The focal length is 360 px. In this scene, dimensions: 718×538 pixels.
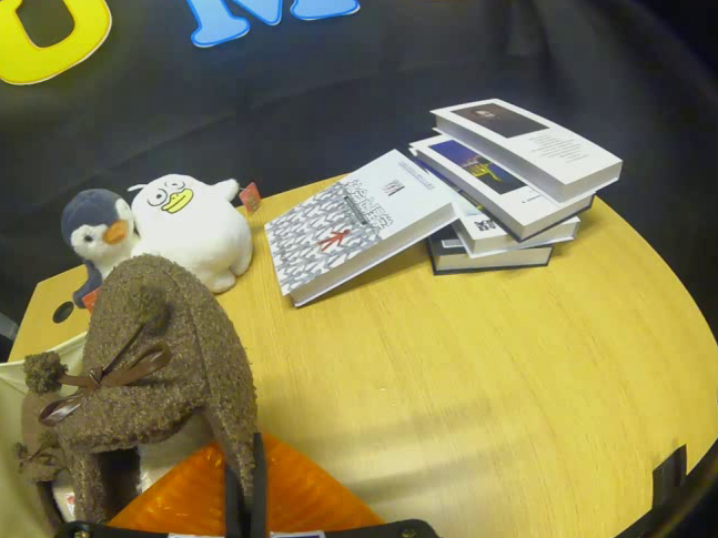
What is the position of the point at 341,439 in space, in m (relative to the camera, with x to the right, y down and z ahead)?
(-0.008, 0.199, 0.337)

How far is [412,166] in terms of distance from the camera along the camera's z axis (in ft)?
1.632

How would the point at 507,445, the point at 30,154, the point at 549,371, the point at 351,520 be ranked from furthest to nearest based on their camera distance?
the point at 30,154
the point at 549,371
the point at 507,445
the point at 351,520

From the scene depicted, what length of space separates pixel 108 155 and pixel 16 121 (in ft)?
0.761

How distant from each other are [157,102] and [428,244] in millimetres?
565

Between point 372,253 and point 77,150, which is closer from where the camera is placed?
point 372,253

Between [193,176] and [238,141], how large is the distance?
127 mm

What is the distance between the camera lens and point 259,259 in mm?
528

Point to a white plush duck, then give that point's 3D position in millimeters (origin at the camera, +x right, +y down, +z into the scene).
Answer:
[192,227], at (-211, -64, 432)

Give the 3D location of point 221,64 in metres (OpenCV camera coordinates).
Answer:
(-0.218, -0.450, 0.551)

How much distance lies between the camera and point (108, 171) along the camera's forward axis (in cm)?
58.8

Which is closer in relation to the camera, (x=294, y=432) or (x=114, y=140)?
(x=294, y=432)

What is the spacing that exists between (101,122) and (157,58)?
18.5 cm

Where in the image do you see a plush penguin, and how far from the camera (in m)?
[98, 230], 0.360 m

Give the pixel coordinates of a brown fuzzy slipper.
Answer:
(164, 361)

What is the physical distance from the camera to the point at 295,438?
339mm

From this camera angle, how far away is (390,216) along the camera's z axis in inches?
17.72

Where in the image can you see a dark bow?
(114, 377)

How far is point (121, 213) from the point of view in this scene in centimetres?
39.1

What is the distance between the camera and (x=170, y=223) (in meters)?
0.421

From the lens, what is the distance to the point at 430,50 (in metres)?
0.649
